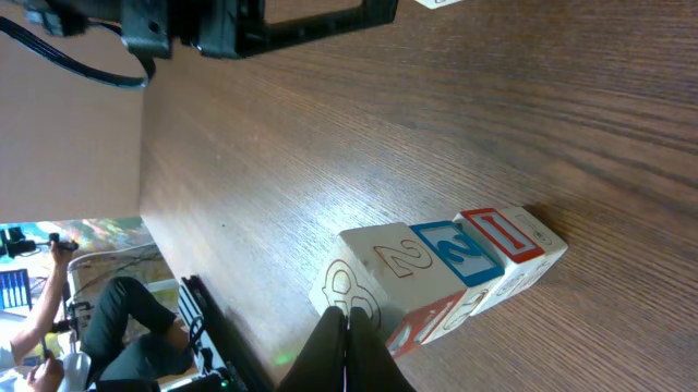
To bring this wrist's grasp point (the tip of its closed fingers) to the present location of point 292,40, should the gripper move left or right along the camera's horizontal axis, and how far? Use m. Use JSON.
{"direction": "left", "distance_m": 0.023}

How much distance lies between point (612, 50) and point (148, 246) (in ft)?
8.523

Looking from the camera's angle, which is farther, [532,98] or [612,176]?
[532,98]

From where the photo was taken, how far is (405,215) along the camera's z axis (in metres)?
0.235

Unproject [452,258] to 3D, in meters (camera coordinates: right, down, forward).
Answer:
(0.036, 0.022, 0.119)

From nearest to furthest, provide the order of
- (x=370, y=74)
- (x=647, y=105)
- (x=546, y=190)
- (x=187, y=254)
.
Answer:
(x=647, y=105) < (x=546, y=190) < (x=370, y=74) < (x=187, y=254)

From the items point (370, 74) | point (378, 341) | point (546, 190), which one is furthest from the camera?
point (370, 74)

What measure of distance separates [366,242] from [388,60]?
171 mm

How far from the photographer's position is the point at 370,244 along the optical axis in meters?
0.107

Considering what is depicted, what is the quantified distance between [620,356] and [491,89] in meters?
0.138

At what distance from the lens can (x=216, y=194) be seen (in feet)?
1.502

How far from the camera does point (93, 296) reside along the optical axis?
182.2 centimetres

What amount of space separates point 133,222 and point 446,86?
8.338 feet

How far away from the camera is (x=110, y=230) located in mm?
2218

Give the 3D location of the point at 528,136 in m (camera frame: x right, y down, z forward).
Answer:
(0.091, -0.029, 0.176)

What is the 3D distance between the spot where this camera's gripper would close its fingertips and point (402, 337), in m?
0.017

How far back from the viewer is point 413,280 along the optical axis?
10.1 centimetres

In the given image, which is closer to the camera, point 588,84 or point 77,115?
point 588,84

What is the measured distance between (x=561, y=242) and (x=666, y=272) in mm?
38

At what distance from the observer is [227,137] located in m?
0.426

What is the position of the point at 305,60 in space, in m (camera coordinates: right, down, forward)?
(-0.035, -0.117, 0.307)

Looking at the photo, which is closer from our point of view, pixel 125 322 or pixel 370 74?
pixel 370 74

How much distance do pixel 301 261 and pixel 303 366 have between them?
264mm

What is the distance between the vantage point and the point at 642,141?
5.64 inches

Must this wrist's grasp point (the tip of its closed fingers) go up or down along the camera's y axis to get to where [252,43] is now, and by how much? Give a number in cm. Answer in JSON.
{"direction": "up", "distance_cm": 9.7}

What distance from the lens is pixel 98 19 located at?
0.131 m

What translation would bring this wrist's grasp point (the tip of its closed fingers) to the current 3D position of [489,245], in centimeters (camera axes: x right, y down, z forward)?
(5.5, -1.5, 4.0)
